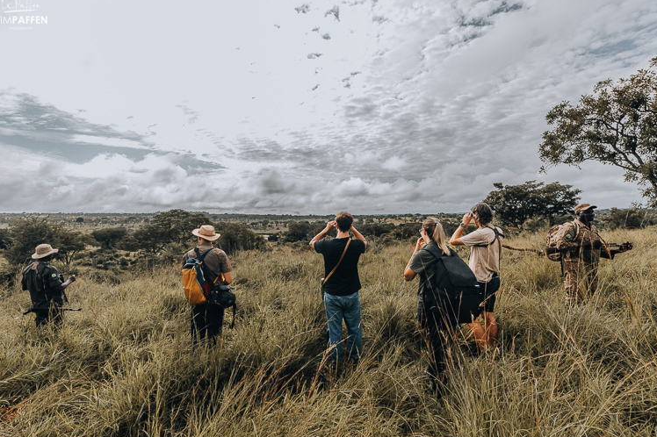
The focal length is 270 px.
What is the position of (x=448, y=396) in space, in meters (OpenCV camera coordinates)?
(1.13, 1.70, 2.63)

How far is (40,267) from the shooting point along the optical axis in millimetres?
4547

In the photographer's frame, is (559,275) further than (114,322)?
Yes

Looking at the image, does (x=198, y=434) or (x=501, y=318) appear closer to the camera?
(x=198, y=434)

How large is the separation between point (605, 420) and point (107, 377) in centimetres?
484

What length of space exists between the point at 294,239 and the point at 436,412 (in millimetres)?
31210

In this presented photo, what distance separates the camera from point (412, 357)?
374cm

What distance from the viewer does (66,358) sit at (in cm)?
339

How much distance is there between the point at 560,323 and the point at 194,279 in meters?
4.76

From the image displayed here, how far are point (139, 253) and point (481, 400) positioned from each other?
4334 cm

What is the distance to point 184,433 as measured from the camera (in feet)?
7.59

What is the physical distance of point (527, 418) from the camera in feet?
6.46

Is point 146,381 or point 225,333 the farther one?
point 225,333

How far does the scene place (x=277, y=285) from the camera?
20.8ft

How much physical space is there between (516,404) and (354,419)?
123 cm

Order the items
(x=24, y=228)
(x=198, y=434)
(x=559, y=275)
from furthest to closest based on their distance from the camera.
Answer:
(x=24, y=228), (x=559, y=275), (x=198, y=434)

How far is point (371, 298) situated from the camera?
5364 mm

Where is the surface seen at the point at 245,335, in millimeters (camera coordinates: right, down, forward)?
(-1071, 1507, 3468)

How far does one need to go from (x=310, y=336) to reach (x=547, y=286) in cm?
447

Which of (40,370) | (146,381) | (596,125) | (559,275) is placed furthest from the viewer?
(596,125)

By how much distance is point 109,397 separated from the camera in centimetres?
240

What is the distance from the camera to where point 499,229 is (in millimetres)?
3990

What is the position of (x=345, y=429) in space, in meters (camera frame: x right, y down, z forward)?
(0.13, 1.64, 2.12)
